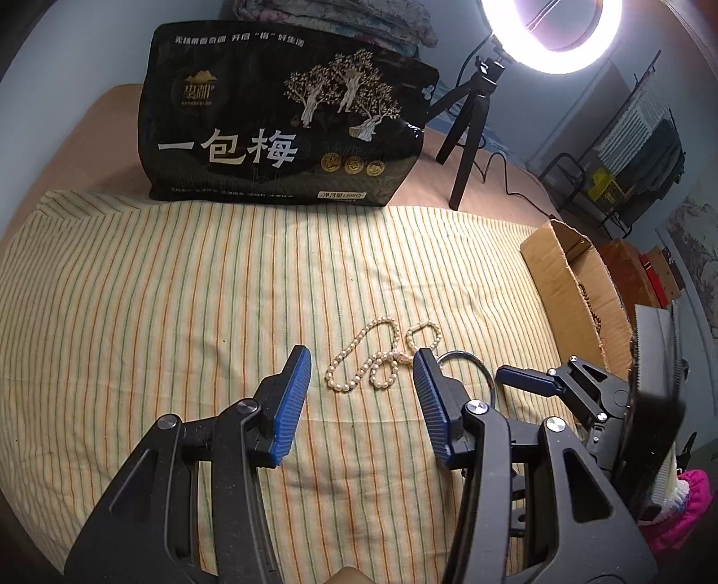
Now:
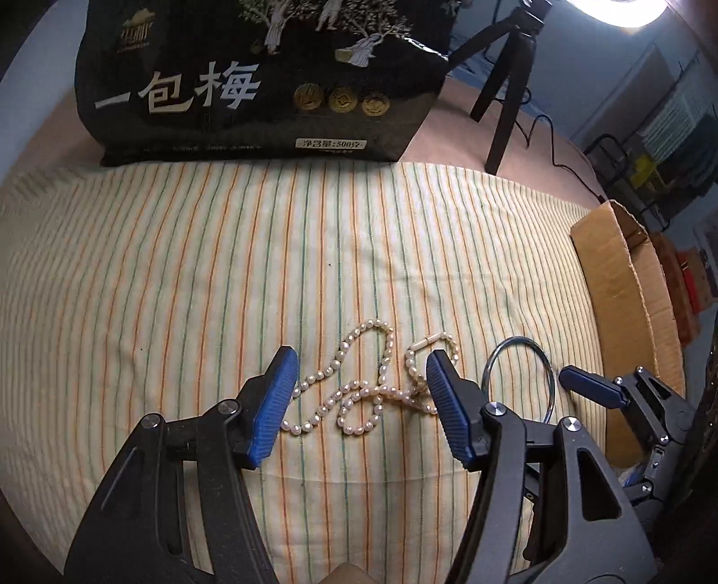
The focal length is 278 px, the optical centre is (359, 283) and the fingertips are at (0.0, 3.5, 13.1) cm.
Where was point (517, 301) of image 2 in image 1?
[478, 300]
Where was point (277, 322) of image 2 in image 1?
[323, 317]
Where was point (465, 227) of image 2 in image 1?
[436, 251]
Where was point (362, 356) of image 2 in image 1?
[380, 337]
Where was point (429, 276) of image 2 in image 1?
[415, 285]
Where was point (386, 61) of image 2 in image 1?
[383, 136]
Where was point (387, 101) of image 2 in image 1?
[383, 165]
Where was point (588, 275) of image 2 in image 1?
[536, 278]
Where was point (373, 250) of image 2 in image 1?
[378, 269]
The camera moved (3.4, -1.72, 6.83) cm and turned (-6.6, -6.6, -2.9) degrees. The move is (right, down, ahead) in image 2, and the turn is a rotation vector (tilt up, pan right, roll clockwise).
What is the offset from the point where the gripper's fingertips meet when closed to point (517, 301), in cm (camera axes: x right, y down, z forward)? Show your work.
In image 1: (478, 300)
Lens distortion: large, but it mostly cancels out here
Corrected for the turn = (478, 300) rotated by (6.6, 6.6, 2.9) degrees = (518, 275)
Shift in y = 275 - 301 = -26 px
Pixels from centre = 275 - 283 = -8 px
Depth = (focal length * move down - pixels from centre * move ahead) / shift = (278 * (-1.72) - (-8) * 6.83) / (-26) = (-478.16 - (-54.64)) / (-26) = -423.52 / (-26) = 16.3 cm
Right of the camera: about 10.5 cm
Down from the camera: about 1.2 cm
Offset = (right, down, depth) - fingertips = (10.5, 1.2, 16.3) - (0.0, 3.5, 13.1) = (10.5, -2.3, 3.2) cm
Between the fingers? no
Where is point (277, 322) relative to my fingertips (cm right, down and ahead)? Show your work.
In image 1: (323, 317)
Lens distortion: small
Corrected for the turn = (323, 317) rotated by (6.6, 6.6, 2.9) degrees = (355, 284)
Shift in x = 355 - 277 = 78 px
Pixels from centre = 355 - 359 = -4 px
Depth = (focal length * move right - pixels from centre * move ahead) / shift = (278 * 3.4 - (-4) * 6.83) / 78 = (945.2 - (-27.32)) / 78 = 972.52 / 78 = 12.5 cm
Right of the camera: about -3.9 cm
Down from the camera: about 1.8 cm
Offset = (right, down, depth) - fingertips = (-3.9, 1.8, 12.5) - (0.0, 3.5, 13.1) = (-3.9, -1.7, -0.6) cm
Between the fingers? maybe
